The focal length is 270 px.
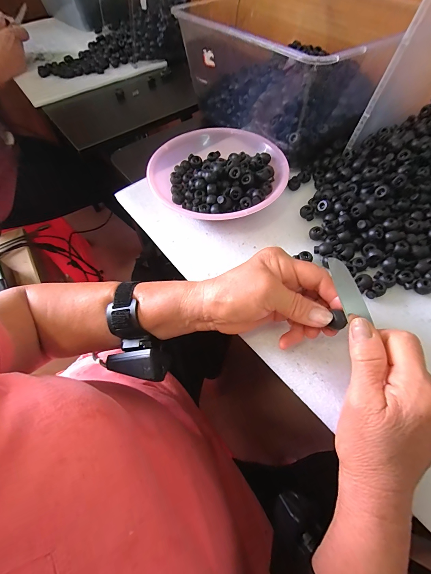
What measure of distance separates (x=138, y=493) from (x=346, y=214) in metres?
0.35

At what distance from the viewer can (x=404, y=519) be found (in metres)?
0.18

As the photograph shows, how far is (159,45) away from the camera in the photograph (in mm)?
647

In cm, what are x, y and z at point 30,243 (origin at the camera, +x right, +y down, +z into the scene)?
(-48.9, -11.5, 71.8)

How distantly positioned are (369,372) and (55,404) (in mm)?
229

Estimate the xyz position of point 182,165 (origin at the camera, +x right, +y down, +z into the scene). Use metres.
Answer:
(-0.050, -0.186, 0.413)

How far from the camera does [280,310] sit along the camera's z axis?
0.770 ft

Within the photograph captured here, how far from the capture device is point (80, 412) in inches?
7.87

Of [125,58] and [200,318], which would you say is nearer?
[200,318]

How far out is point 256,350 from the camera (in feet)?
0.95

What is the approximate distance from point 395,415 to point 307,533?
14.7cm

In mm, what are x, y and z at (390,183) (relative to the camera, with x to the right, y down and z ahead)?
(228, -135, 352)

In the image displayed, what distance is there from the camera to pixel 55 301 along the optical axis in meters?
0.29

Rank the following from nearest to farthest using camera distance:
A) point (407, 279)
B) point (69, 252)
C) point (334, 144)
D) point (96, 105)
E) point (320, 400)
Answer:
1. point (320, 400)
2. point (407, 279)
3. point (334, 144)
4. point (96, 105)
5. point (69, 252)

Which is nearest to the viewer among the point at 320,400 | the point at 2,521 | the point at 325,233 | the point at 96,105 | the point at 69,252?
the point at 2,521

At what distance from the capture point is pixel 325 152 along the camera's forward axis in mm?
406

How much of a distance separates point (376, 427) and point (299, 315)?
0.307 feet

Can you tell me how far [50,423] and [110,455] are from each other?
4.7 cm

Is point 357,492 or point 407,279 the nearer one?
point 357,492

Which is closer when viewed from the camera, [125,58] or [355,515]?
[355,515]

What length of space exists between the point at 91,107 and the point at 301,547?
803 millimetres

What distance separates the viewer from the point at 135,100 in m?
0.60

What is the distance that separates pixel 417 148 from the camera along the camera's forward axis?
1.192 ft
